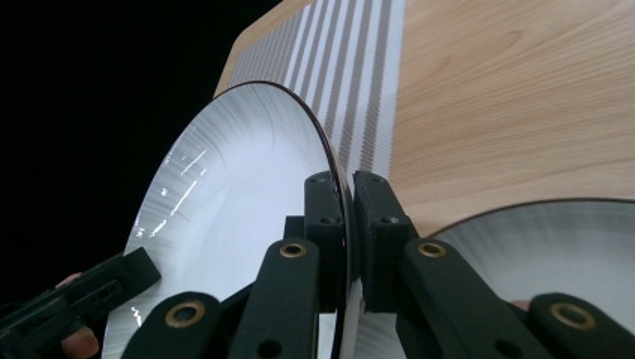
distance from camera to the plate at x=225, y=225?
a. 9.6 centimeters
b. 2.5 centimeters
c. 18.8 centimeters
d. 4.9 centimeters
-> c
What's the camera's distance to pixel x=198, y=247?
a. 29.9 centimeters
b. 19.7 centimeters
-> b
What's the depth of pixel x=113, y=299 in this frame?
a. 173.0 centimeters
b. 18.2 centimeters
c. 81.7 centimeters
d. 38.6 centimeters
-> b
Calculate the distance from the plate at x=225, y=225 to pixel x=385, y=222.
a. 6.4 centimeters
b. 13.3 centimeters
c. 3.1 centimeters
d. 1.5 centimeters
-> b
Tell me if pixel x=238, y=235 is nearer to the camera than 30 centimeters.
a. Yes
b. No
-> a
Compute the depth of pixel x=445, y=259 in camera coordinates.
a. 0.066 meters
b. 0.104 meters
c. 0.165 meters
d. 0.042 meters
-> a
